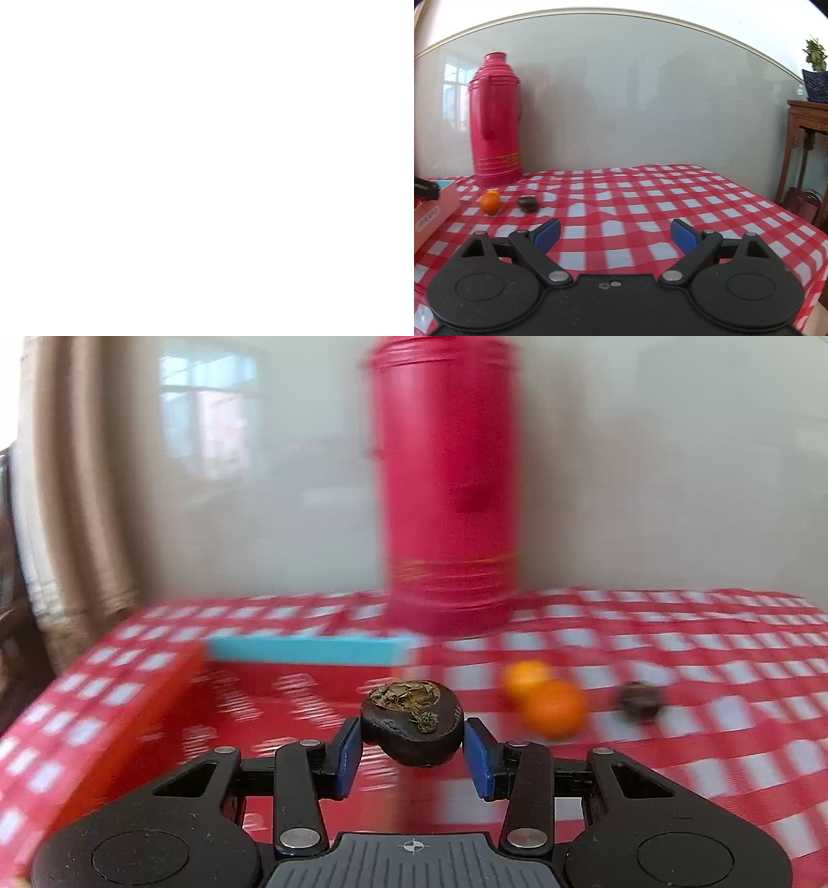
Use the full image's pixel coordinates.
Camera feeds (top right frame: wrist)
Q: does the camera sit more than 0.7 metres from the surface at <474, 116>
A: Nope
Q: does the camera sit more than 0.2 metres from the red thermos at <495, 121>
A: Yep
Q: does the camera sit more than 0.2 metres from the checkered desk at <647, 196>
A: Yep
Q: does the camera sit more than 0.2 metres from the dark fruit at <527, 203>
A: Yep
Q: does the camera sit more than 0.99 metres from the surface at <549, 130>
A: Nope
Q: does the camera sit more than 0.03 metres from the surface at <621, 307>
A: Yep
